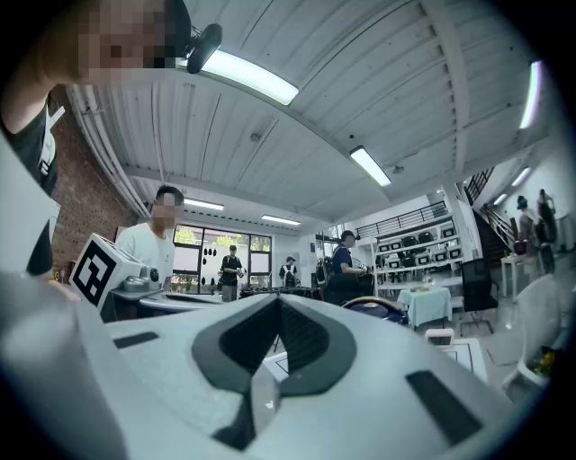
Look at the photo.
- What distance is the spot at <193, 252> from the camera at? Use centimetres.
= 384.2
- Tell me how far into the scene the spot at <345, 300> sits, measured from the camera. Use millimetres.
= 1206
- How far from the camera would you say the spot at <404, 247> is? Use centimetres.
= 230.0
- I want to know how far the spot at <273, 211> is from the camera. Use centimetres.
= 386.0
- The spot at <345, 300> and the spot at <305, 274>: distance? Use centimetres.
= 433.6
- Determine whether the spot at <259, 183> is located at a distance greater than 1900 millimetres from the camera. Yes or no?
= Yes.
